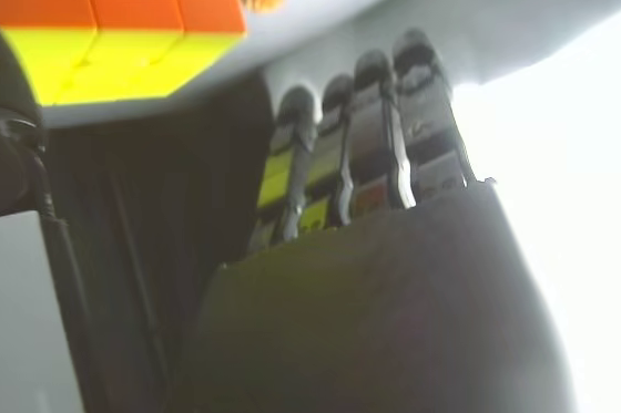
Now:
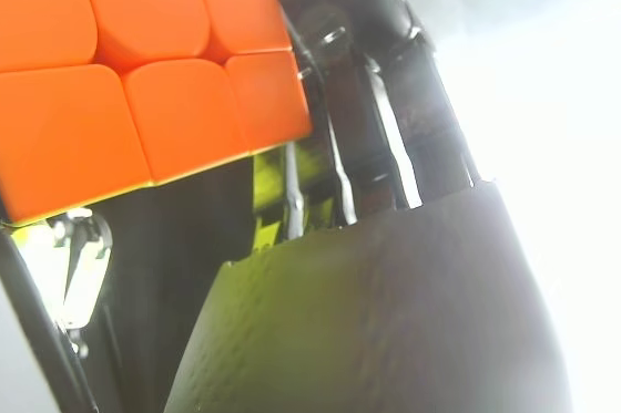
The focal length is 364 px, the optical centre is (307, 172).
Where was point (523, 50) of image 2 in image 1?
[531, 79]
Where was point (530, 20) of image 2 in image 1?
[534, 53]
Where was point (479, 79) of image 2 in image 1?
[494, 107]
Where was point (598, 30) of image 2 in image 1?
[597, 57]
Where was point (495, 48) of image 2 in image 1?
[505, 79]
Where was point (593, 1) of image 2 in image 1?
[589, 33]
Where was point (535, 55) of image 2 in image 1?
[542, 83]
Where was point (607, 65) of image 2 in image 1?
[609, 88]
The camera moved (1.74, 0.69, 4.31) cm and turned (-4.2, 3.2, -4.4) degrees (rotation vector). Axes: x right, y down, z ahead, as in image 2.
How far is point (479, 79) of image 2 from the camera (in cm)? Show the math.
Same point in image 1: (494, 107)
Lens distortion: small
Without the rotation = (494, 107) rotated by (4.2, -3.2, 4.4) degrees = (477, 95)
Disparity in y = 95 - 79 = 16 px
Pixels from centre = 95 - 172 = -77 px
Depth = (focal length × move down - pixels from centre × move ahead) / disparity = (364 × 0.69 - (-77) × 4.31) / 16 = (251.16 - (-331.87)) / 16 = 583.03 / 16 = 36.4 cm
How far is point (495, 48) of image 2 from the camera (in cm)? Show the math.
Same point in image 1: (505, 79)
Lens distortion: small
Without the rotation = (505, 79) rotated by (4.2, -3.2, 4.4) degrees = (490, 68)
Disparity in y = 68 - 48 = 20 px
Pixels from centre = 68 - 172 = -104 px
Depth = (focal length × move down - pixels from centre × move ahead) / disparity = (364 × 0.69 - (-104) × 4.31) / 20 = (251.16 - (-448.24)) / 20 = 699.4 / 20 = 35.0 cm
